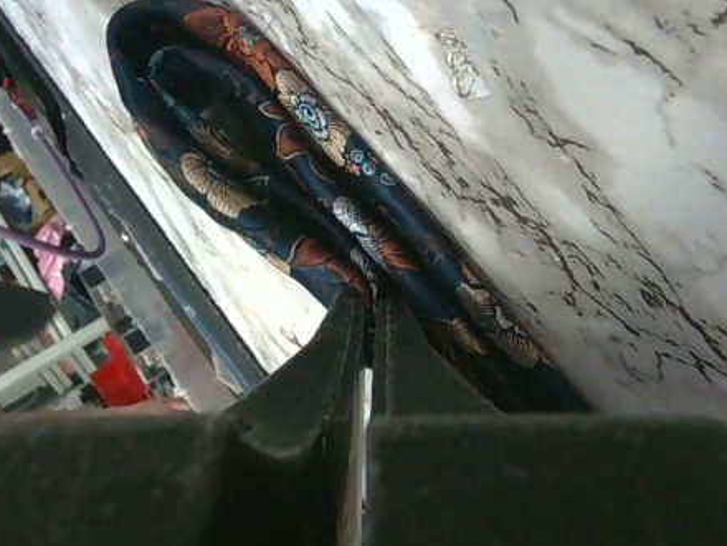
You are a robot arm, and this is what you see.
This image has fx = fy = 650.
The fingertips would draw level with the fabric at (230, 119) after a forward move of 34 mm.
For the fingers to line up with the fabric at (230, 119), the hand should shift 35 mm left.
